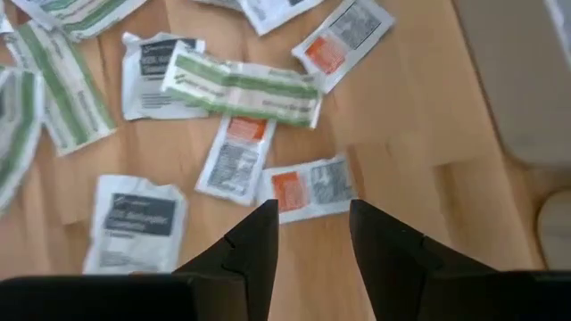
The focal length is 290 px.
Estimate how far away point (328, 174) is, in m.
0.165
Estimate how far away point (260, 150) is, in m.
0.166
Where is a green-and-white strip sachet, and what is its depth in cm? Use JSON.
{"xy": [252, 90], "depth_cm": 16.7}
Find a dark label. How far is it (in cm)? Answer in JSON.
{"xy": [141, 214], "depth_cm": 15.9}
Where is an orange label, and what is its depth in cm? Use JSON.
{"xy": [288, 185], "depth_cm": 16.4}
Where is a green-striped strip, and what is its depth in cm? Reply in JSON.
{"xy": [277, 88], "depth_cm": 16.8}
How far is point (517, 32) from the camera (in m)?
0.139
